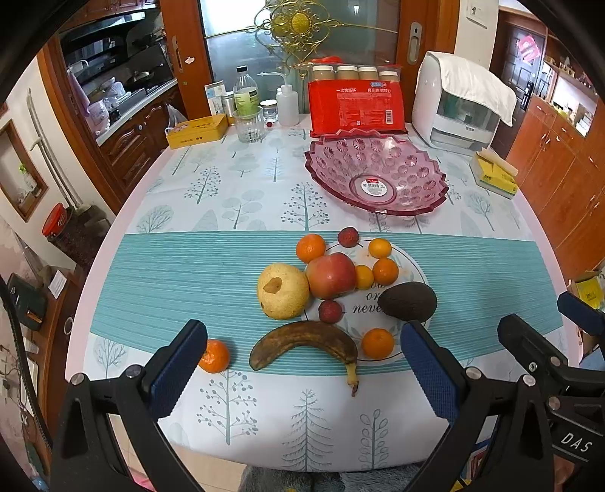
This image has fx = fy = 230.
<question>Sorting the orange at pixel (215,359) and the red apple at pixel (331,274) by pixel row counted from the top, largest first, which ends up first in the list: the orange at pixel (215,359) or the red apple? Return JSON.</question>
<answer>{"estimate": "the orange"}</answer>
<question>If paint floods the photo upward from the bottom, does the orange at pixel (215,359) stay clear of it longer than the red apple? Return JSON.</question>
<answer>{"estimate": "no"}</answer>
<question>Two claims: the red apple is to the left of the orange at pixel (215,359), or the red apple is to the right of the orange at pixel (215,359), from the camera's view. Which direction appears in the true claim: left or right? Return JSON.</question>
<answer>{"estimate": "right"}</answer>
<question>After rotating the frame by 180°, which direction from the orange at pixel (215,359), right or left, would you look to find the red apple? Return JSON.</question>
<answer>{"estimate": "left"}</answer>
